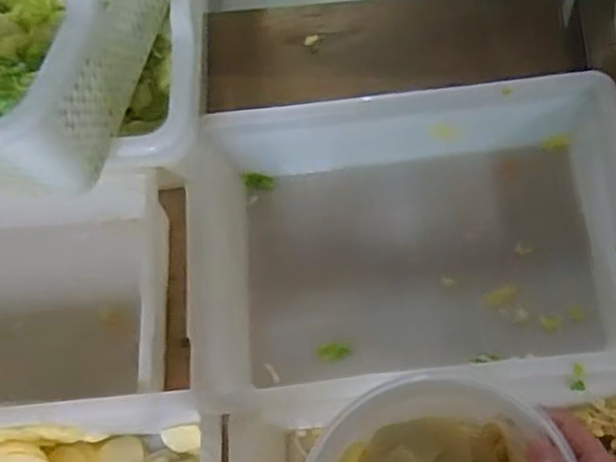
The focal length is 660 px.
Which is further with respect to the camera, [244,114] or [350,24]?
[350,24]

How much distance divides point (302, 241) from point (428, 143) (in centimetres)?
16.1

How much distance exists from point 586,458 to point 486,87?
0.398m

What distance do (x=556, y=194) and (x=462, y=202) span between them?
9.7 centimetres

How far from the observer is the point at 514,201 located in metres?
0.647

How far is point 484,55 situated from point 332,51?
0.172 metres

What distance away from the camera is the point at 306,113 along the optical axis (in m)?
0.667

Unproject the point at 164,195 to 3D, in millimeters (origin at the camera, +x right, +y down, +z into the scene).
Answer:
(-139, -34, 705)

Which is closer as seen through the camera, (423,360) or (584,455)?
(584,455)

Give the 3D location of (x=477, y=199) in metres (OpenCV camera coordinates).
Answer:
(0.173, -0.032, 0.655)

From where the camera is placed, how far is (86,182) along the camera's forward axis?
0.551m

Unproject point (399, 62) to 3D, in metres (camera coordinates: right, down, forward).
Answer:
(0.106, -0.187, 0.747)

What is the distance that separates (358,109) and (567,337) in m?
0.304

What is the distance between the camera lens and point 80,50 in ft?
1.646

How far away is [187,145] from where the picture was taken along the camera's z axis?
63.3 centimetres

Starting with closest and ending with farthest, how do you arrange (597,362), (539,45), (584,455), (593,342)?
(584,455)
(597,362)
(593,342)
(539,45)

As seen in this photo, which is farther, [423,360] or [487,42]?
[487,42]

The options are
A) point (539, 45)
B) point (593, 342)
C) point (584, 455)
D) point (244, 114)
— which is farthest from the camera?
point (539, 45)

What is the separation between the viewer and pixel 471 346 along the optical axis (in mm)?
628

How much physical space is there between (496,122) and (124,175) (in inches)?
14.25

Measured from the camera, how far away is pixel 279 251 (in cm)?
68.0

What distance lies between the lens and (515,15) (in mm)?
730

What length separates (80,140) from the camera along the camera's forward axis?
20.80 inches
